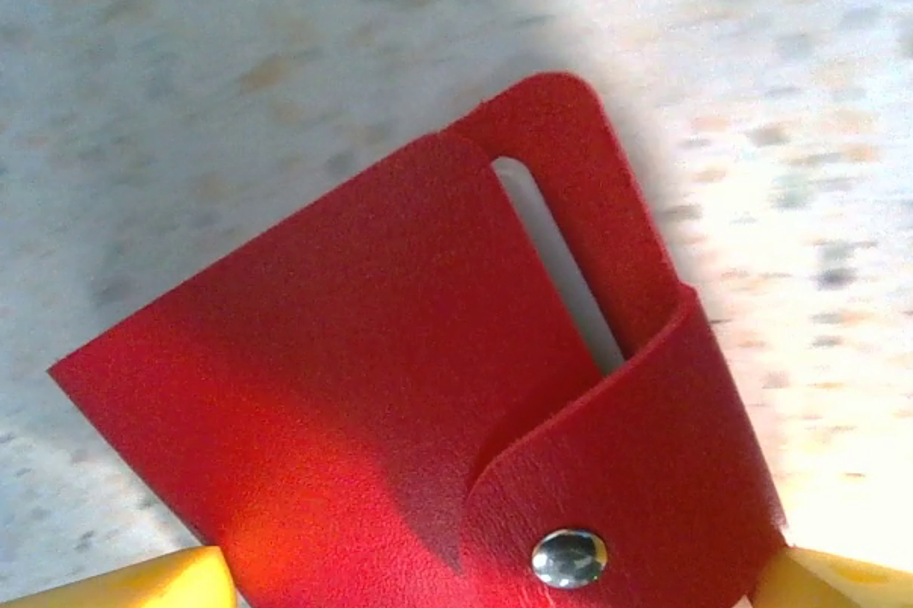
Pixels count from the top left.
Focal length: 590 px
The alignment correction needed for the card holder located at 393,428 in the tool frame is 1.4 cm to the left and 2.8 cm up.
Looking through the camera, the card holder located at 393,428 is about 8.1 cm away.
